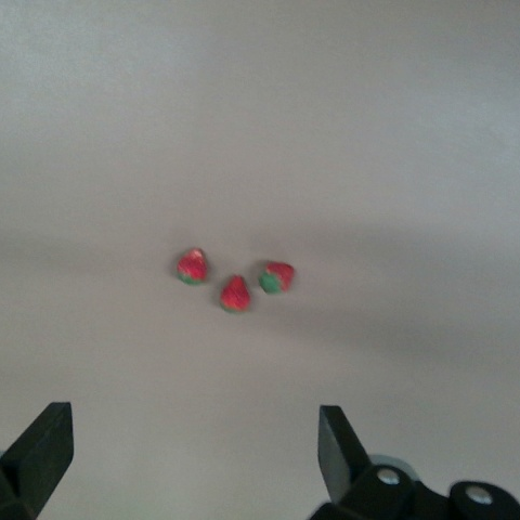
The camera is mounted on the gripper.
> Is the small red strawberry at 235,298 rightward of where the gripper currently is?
yes
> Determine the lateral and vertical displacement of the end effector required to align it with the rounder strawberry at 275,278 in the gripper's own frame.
6.2 centimetres right; 1.2 centimetres up
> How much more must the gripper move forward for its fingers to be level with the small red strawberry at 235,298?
27.4 centimetres
